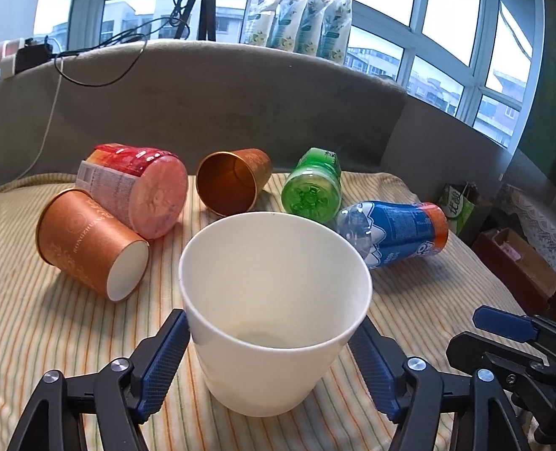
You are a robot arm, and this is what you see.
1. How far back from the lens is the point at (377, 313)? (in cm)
About 19.3 centimetres.
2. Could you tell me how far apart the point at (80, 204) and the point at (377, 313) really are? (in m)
I get 0.248 metres.
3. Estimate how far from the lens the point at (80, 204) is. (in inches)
Roughly 6.0 inches.
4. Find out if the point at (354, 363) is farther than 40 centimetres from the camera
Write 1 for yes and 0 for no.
0
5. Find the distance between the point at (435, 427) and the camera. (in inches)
Around 1.6 inches.
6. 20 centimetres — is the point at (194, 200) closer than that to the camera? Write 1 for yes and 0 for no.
0
